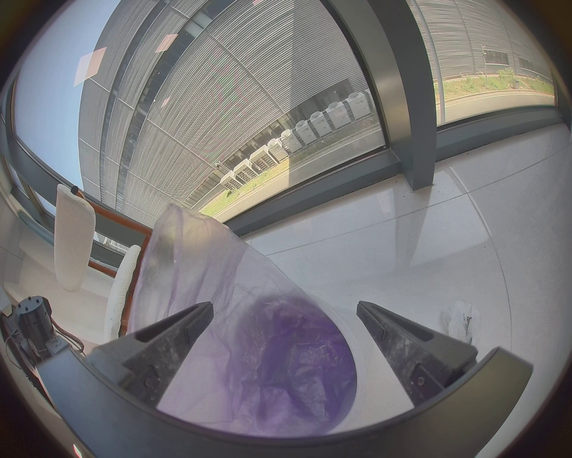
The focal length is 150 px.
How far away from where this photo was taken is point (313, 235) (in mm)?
493

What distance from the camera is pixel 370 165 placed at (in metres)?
0.407

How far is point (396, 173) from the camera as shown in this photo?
0.374 meters

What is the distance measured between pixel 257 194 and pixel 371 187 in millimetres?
422

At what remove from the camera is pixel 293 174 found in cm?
52.6

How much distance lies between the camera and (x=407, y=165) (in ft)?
1.028

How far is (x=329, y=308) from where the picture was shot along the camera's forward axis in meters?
0.366

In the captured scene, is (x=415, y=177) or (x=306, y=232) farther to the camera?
(x=306, y=232)

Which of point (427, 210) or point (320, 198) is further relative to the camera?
point (320, 198)

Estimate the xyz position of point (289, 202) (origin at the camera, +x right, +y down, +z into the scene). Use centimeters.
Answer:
(1.6, -9.7, 55.5)

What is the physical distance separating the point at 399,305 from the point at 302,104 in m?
0.535

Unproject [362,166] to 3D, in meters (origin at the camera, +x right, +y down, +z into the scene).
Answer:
(0.236, -0.191, 0.421)

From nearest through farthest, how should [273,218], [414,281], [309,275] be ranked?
[414,281] → [309,275] → [273,218]

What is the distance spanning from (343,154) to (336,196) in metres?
0.137

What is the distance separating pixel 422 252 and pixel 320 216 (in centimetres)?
31.6

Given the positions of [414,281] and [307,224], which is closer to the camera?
[414,281]

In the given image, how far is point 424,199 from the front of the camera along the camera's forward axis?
12.46 inches

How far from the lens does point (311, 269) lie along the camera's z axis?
0.445 meters

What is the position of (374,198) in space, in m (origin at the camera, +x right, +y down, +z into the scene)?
(0.262, -0.092, 0.412)

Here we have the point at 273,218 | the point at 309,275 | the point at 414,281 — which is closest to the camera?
the point at 414,281

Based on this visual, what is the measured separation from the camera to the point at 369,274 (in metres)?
0.344

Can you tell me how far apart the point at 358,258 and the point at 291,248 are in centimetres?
22.7

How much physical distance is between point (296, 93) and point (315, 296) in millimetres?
530
